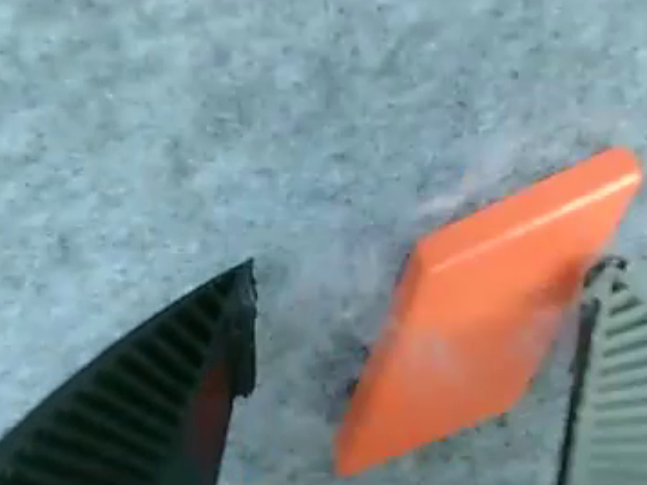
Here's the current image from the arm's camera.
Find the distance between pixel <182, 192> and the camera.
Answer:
12.2 centimetres
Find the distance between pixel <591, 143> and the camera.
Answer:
12.1 centimetres
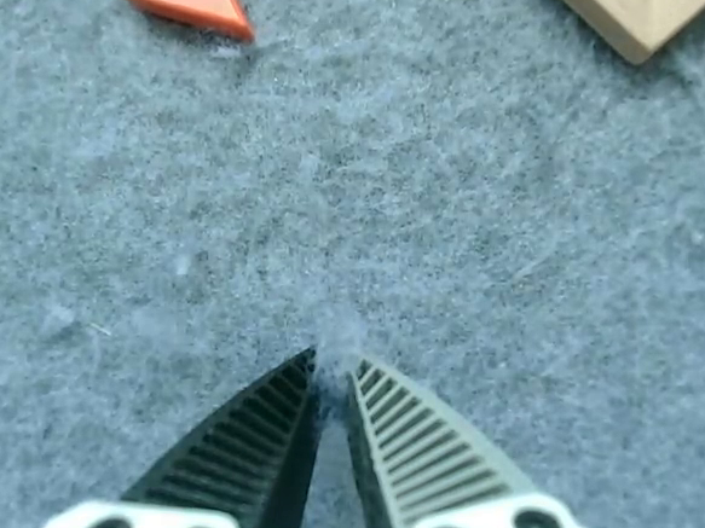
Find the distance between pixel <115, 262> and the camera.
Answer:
14.2 centimetres
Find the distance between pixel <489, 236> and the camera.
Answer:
13.0 centimetres
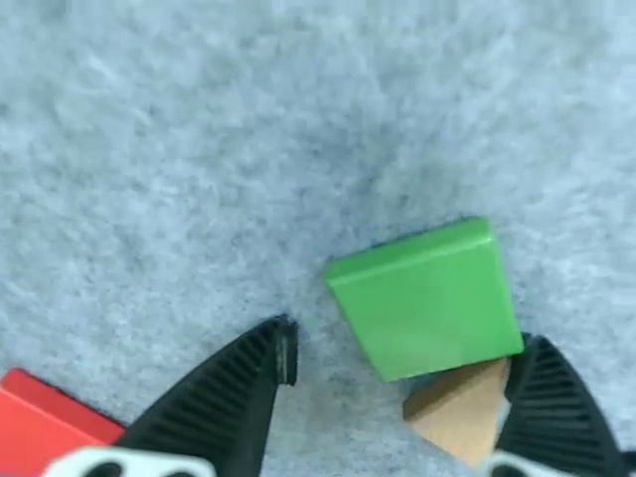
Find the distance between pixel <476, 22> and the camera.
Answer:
7.3 centimetres
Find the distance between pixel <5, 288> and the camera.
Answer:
11.6 centimetres
